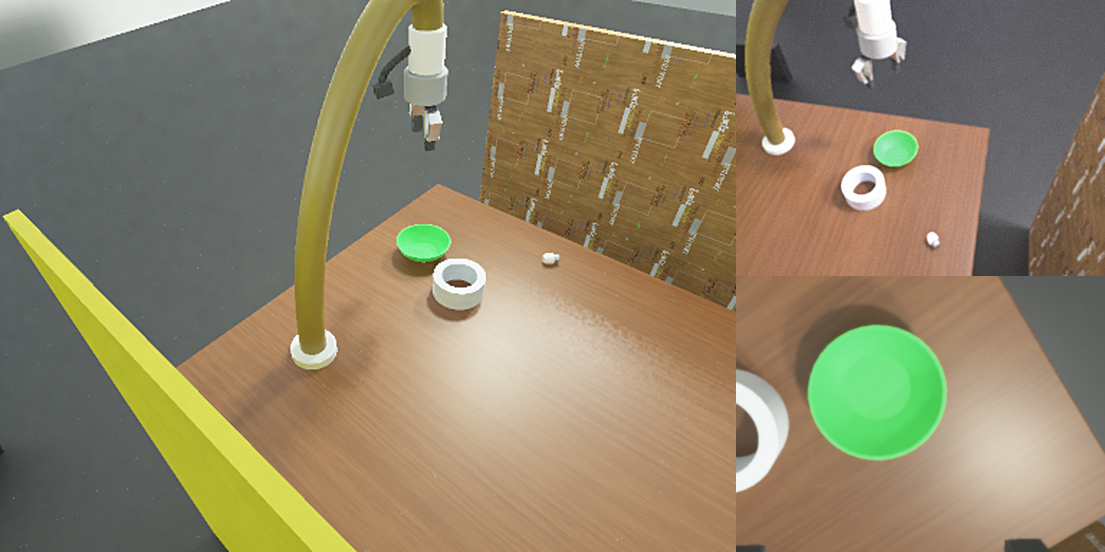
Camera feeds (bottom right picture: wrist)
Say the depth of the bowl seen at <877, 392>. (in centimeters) Roughly 40.3 centimeters from the viewpoint.
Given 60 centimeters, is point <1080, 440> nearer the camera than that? yes
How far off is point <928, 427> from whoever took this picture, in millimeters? 389 millimeters from the camera.
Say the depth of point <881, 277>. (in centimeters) Estimated at 37.8 centimeters.
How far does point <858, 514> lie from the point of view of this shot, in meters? Roughly 0.440 meters.
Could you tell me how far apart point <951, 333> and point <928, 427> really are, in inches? Roughly 3.7 inches.
